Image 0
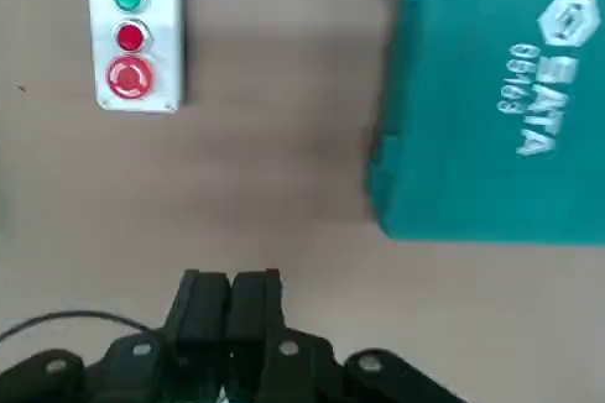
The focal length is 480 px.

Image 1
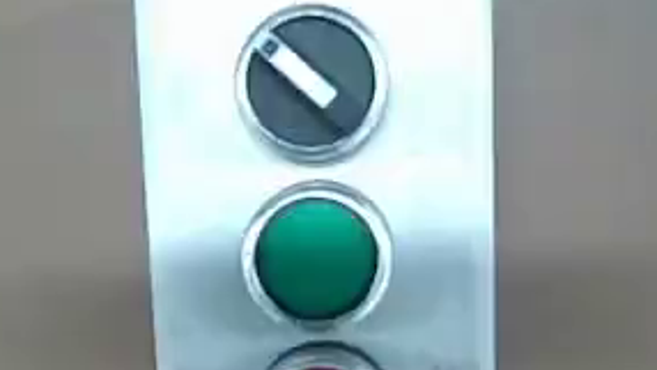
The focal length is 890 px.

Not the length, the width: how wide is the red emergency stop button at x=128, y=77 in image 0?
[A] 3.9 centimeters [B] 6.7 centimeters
A
